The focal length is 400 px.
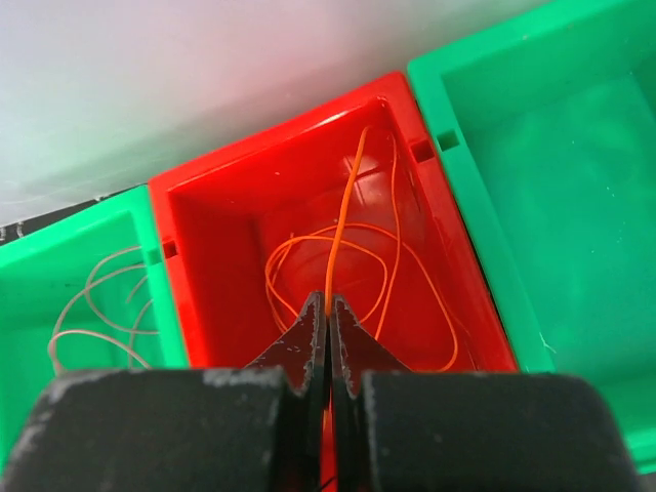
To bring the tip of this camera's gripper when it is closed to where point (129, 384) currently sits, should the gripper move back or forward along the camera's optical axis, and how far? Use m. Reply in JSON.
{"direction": "back", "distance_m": 0.116}

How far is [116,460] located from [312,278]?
200 mm

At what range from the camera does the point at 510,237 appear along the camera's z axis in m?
0.209

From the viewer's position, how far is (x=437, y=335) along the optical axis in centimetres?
20.8

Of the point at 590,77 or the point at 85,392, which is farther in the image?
the point at 590,77

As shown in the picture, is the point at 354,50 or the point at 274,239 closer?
the point at 354,50

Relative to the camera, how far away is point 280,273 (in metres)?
0.235

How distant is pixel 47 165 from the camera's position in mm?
220

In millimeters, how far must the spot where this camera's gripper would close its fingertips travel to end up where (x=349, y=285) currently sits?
76

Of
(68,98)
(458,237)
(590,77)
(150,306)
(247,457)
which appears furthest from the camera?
(150,306)

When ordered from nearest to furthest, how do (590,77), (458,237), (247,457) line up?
(247,457)
(458,237)
(590,77)

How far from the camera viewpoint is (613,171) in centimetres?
19.9

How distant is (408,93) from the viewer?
0.502 feet

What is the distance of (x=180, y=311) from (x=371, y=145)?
0.371ft

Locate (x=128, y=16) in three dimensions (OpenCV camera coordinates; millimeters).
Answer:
(-67, -77, 130)

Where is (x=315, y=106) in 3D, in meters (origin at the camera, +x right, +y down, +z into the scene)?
(-0.009, -0.076, 0.211)

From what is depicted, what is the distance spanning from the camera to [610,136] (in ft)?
0.659

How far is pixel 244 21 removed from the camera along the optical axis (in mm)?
142

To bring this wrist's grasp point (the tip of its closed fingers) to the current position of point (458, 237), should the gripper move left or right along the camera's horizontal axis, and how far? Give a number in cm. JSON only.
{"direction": "right", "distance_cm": 4.6}

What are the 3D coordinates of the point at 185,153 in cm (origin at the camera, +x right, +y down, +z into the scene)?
(-8.7, -5.8, 23.7)

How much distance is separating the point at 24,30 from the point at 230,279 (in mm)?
121

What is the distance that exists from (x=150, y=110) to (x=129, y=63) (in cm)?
3.6

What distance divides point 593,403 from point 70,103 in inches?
8.05

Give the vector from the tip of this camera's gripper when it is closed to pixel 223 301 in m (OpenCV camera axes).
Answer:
(-0.049, 0.005, 0.040)

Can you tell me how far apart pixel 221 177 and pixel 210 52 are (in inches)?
1.96

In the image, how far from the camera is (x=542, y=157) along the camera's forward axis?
0.208 metres
